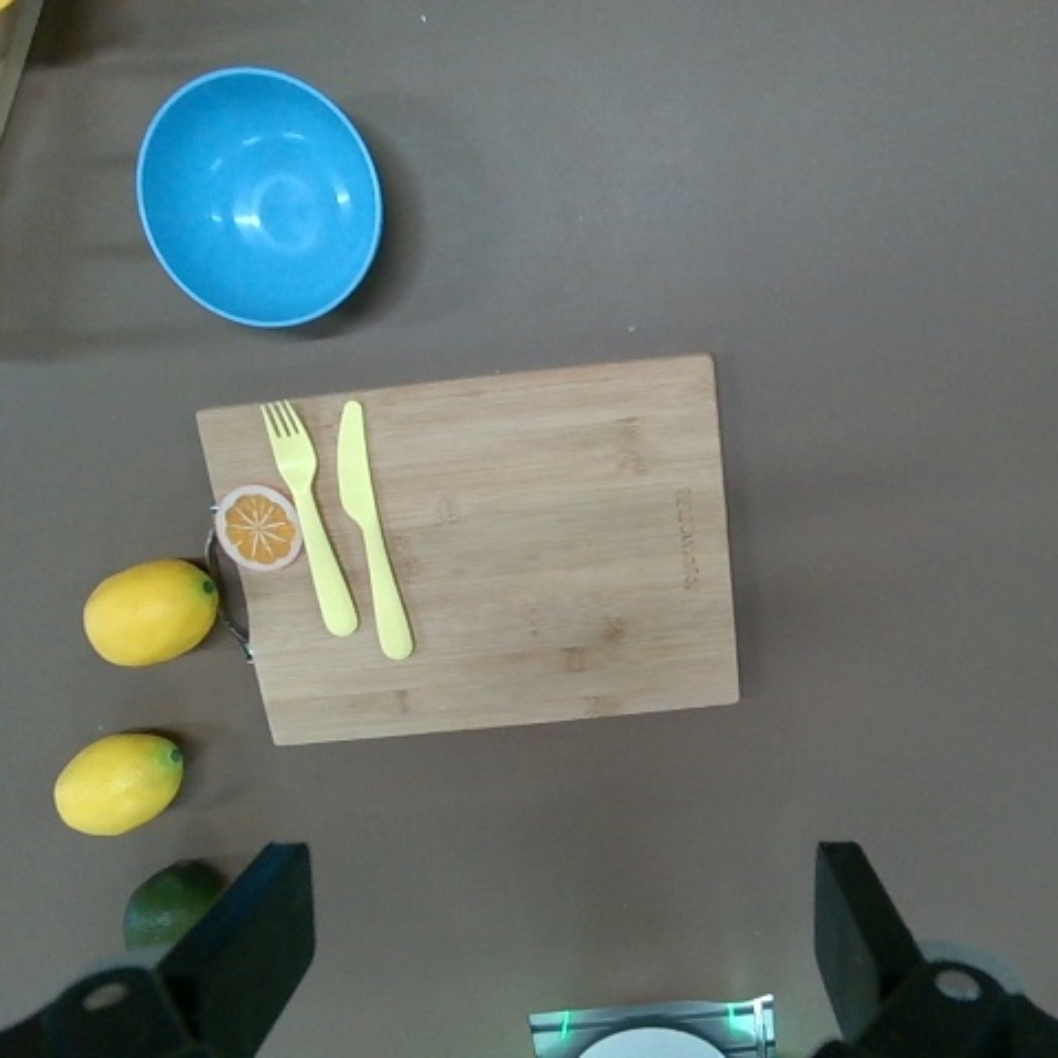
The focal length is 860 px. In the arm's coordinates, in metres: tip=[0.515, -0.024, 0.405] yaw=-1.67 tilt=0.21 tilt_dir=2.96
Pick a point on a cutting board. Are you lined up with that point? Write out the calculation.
Cutting board: pixel (552, 501)
Spot straight below the gripper: (613, 455)
Gap right in the image ≈ -0.040 m
Gap up in the image ≈ -0.029 m
Image right, in the arm's axes = (cos(yaw), sin(yaw)) = (cos(-1.67), sin(-1.67)) = (-0.099, -0.995)
Image up, in the arm's axes = (-sin(yaw), cos(yaw)) = (0.995, -0.099)
Move = gap right × image right + gap up × image up = -0.040 × (-0.099, -0.995) + (-0.029) × (0.995, -0.099) = (-0.025, 0.043) m
Goal = tip + move = (0.515, -0.024) + (-0.025, 0.043) = (0.490, 0.019) m
Distance to move = √((-0.025)² + 0.043²) = 0.050 m
Lined up (within 0.02 m)? 0.050 ≥ 0.02, so no
